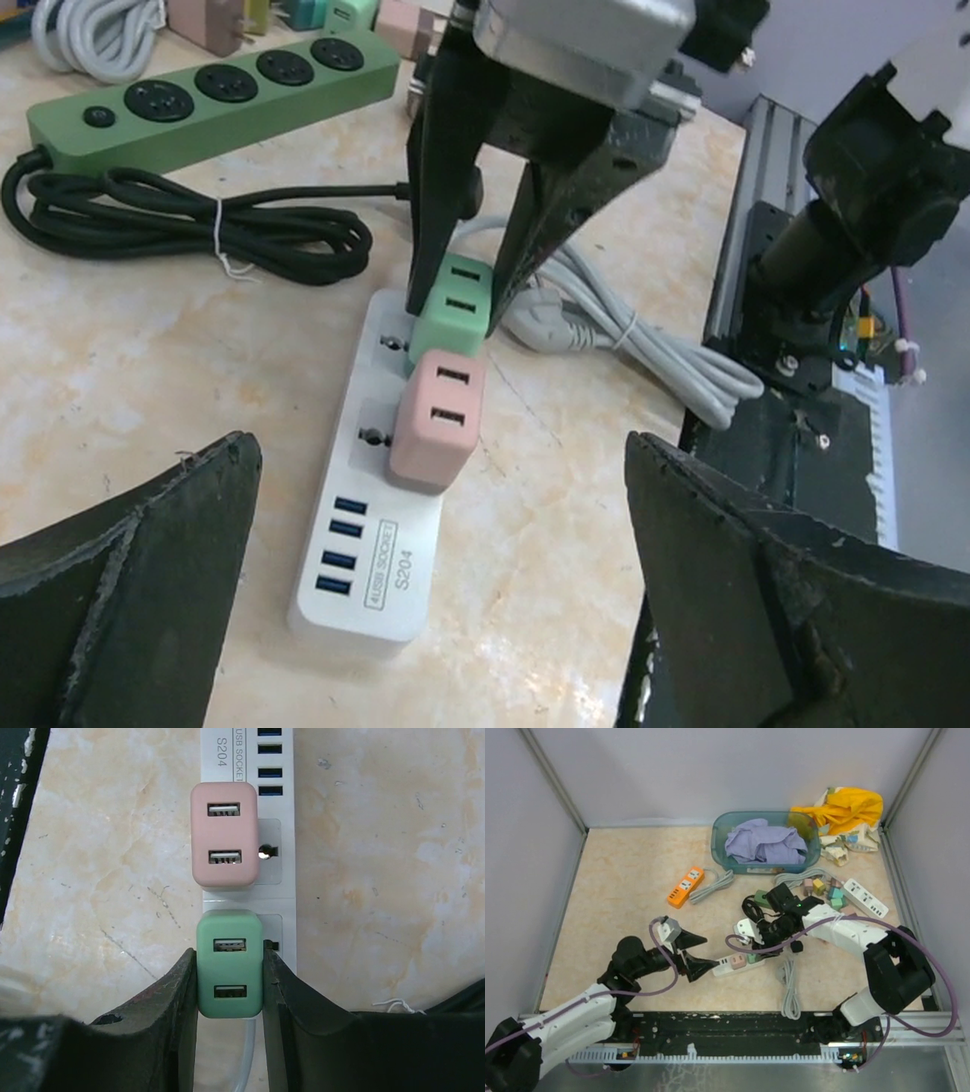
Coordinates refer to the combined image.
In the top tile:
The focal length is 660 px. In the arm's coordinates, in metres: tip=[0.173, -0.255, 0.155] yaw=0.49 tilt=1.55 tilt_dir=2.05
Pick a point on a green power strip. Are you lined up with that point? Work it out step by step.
Green power strip: pixel (228, 99)
Going straight down, the gripper lands at: (368, 609)
Offset right in the picture ≈ -0.104 m
Offset up in the picture ≈ 0.281 m
Picture right, in the arm's axes = (cos(yaw), sin(yaw)) = (cos(0.49), sin(0.49)) = (0.882, 0.471)
Picture up, in the arm's axes = (-sin(yaw), cos(yaw)) = (-0.471, 0.882)
Move = offset right × picture right + offset up × picture up = -0.104 × (0.882, 0.471) + 0.281 × (-0.471, 0.882) = (-0.224, 0.199) m
New position = tip + move = (0.173, -0.255) + (-0.224, 0.199) = (-0.051, -0.056) m
Distance to move = √((-0.224)² + 0.199²) = 0.300 m
Lined up (within 0.02 m)? 0.300 ≥ 0.02, so no
